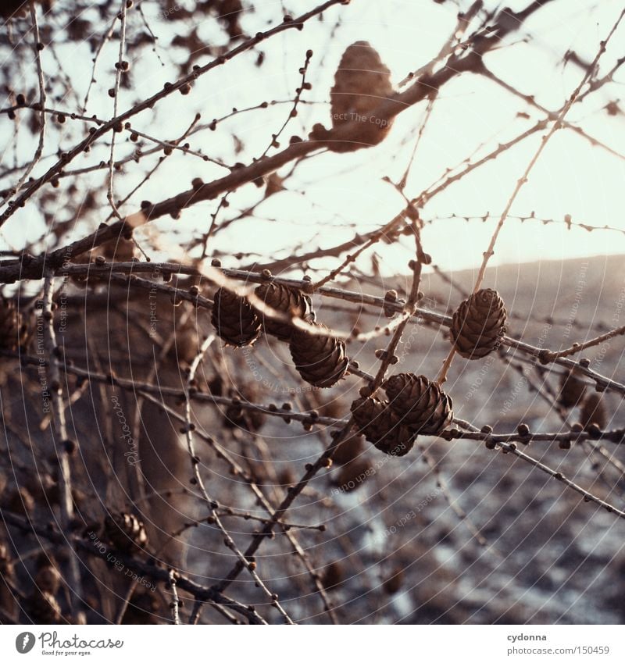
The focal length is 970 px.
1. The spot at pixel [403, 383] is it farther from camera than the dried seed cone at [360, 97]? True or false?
False.
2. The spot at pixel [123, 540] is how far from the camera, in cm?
31.6 cm.
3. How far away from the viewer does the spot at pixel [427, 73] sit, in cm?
30.5 cm.
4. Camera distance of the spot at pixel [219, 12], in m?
0.346 m.
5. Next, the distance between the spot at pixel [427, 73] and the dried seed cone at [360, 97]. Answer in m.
0.023 m.
